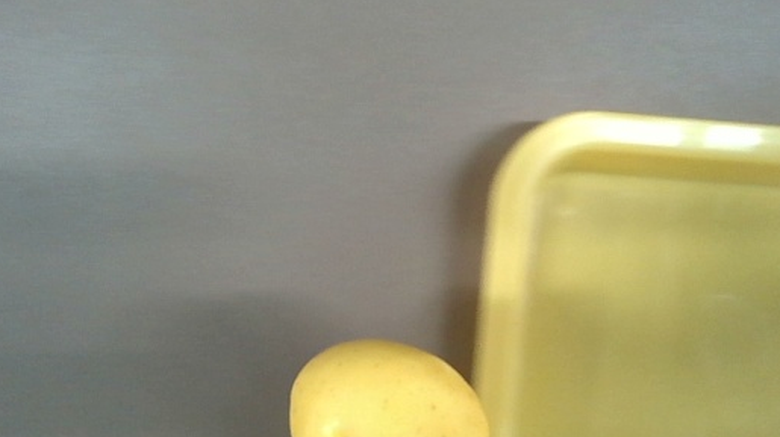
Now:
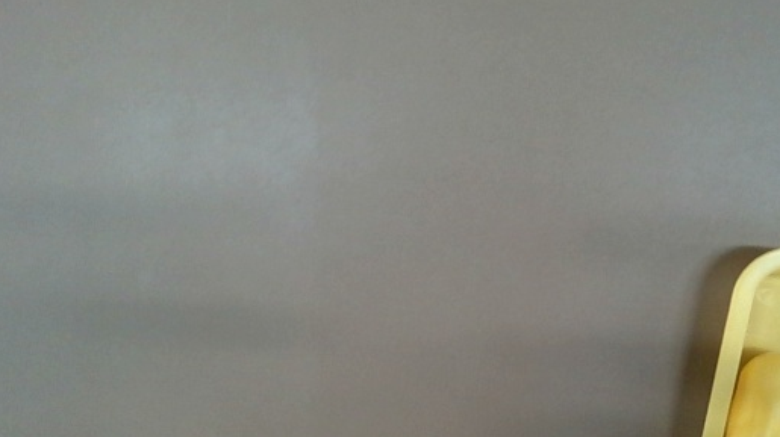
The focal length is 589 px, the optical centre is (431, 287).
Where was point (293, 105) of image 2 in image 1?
out of view
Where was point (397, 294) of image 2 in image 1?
out of view
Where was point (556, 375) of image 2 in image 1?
[225, 366]
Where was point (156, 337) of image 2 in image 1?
out of view
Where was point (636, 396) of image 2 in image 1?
hidden
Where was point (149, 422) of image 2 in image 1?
out of view
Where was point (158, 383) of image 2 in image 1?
out of view
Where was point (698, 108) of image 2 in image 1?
out of view
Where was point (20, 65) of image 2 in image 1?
out of view
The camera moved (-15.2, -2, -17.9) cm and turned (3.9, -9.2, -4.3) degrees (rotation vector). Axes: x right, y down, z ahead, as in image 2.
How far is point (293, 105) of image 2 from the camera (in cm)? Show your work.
Match in image 1: out of view, so can't triangulate
Depth by eye ≈ 44.5 cm
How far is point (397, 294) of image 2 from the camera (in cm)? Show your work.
Match in image 1: out of view, so can't triangulate
Depth by eye ≈ 46.0 cm
